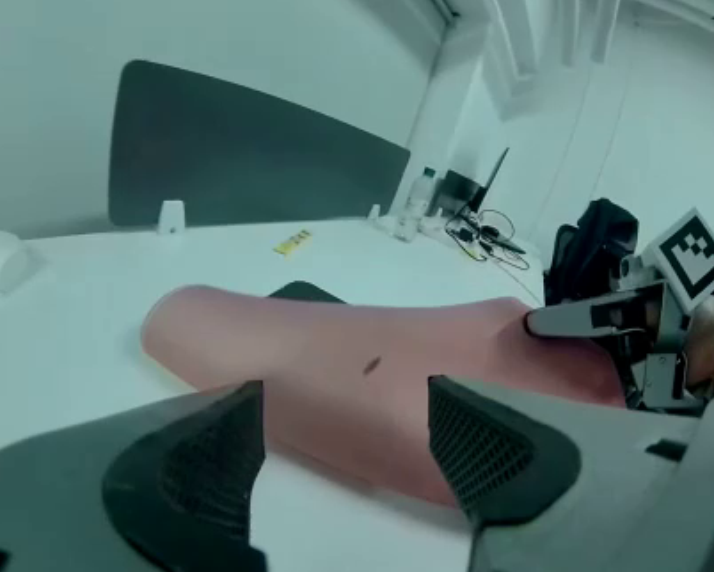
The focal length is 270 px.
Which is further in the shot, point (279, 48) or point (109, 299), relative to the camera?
point (279, 48)

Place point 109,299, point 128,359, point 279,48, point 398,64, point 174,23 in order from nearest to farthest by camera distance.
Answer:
point 128,359, point 109,299, point 174,23, point 279,48, point 398,64

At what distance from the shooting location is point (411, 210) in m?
0.73

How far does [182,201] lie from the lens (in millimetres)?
367

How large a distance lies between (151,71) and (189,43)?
1.048 feet

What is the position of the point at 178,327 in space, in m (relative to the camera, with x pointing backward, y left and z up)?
(-0.196, 0.146, -0.038)

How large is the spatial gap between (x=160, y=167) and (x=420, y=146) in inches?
48.24

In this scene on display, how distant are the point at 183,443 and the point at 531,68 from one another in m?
2.53

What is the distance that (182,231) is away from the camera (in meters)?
0.39

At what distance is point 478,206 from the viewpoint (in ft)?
4.28

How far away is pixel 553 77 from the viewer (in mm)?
1430

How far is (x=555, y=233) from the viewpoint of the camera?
70.48 inches

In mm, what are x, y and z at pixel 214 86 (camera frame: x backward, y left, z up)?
(-296, 210, 289)

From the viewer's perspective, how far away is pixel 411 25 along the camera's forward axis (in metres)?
0.80

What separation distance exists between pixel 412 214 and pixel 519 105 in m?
1.87

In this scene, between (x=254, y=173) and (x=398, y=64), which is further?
(x=398, y=64)

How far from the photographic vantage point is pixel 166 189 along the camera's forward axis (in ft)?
1.10

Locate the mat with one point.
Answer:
[377,370]
